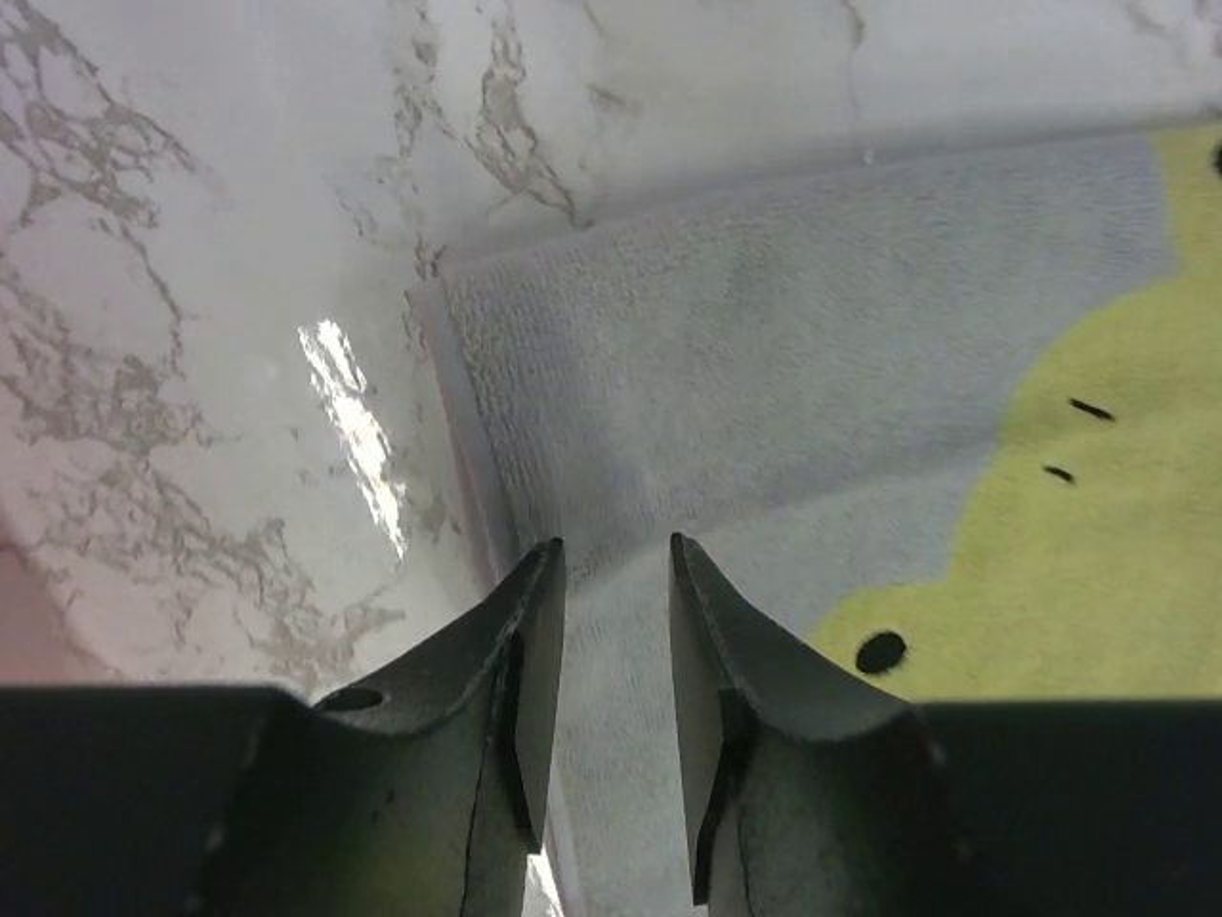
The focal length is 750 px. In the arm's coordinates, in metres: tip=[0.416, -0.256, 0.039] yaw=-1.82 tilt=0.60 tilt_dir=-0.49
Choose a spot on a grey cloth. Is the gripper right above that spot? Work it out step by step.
Grey cloth: at (774, 371)
Spot straight below the gripper: (599, 514)
Error right in the picture ≈ 0.039 m
Error up in the picture ≈ 0.032 m
Picture right, in the arm's axes = (cos(yaw), sin(yaw)) = (cos(-1.82), sin(-1.82)) = (-0.247, -0.969)
Picture up, in the arm's axes = (-sin(yaw), cos(yaw)) = (0.969, -0.247)
Move = error right · picture right + error up · picture up = 0.039 · (-0.247, -0.969) + 0.032 · (0.969, -0.247) = (0.021, -0.046) m
Goal = tip + move = (0.416, -0.256) + (0.021, -0.046) = (0.437, -0.302) m
Length of the move = √(0.021² + (-0.046)²) = 0.051 m
Lined up (within 0.02 m)? 0.051 ≥ 0.02, so no
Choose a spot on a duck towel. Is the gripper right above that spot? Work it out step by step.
Duck towel: at (919, 390)
Spot straight below the gripper: (599, 514)
Error right in the picture ≈ 0.076 m
Error up in the picture ≈ 0.027 m
Picture right, in the arm's axes = (cos(yaw), sin(yaw)) = (cos(-1.82), sin(-1.82)) = (-0.247, -0.969)
Picture up, in the arm's axes = (-sin(yaw), cos(yaw)) = (0.969, -0.247)
Move = error right · picture right + error up · picture up = 0.076 · (-0.247, -0.969) + 0.027 · (0.969, -0.247) = (0.007, -0.080) m
Goal = tip + move = (0.416, -0.256) + (0.007, -0.080) = (0.423, -0.336) m
Length of the move = √(0.007² + (-0.080)²) = 0.080 m
Lined up (within 0.02 m)? 0.080 ≥ 0.02, so no
